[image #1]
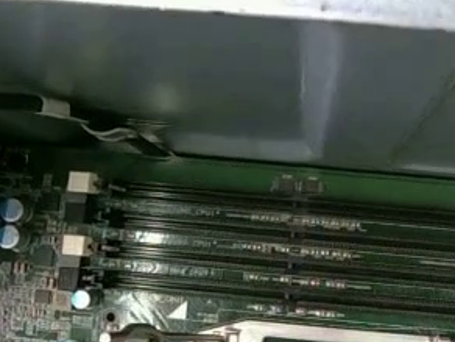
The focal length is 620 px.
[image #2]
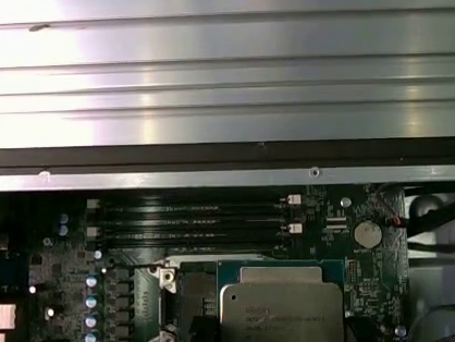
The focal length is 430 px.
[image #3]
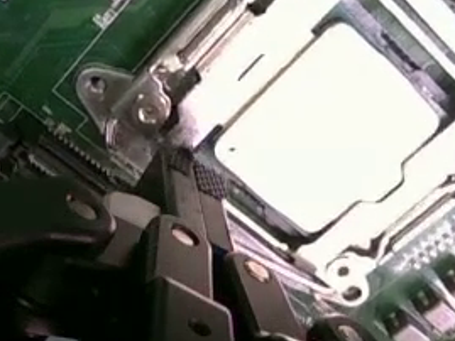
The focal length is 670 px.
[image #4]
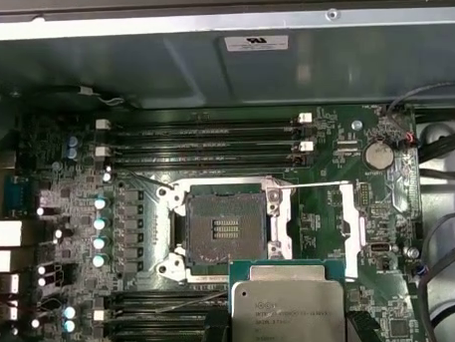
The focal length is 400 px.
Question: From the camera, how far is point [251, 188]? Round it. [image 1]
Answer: 0.21 metres

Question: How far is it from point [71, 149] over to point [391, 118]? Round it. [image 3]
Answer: 0.08 metres

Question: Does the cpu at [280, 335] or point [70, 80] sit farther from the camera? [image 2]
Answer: point [70, 80]

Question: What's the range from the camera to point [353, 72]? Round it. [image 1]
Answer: 0.11 metres

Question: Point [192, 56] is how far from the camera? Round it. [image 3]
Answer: 0.15 metres

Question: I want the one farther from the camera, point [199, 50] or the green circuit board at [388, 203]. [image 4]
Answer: the green circuit board at [388, 203]

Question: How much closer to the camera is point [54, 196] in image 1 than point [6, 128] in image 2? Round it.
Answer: 0.16 metres

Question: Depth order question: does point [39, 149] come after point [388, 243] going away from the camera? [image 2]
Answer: no

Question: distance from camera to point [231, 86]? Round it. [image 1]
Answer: 0.15 metres

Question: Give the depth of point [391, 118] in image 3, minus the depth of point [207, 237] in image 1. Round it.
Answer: -0.05 metres

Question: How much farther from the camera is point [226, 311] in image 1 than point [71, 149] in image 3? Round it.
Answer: 0.04 metres

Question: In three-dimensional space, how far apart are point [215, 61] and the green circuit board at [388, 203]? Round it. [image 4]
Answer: 0.16 metres

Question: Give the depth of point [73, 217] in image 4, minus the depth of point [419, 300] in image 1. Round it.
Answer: 0.11 metres

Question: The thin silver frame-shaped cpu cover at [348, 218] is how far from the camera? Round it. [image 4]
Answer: 0.24 metres

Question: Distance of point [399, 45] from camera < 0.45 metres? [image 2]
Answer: yes

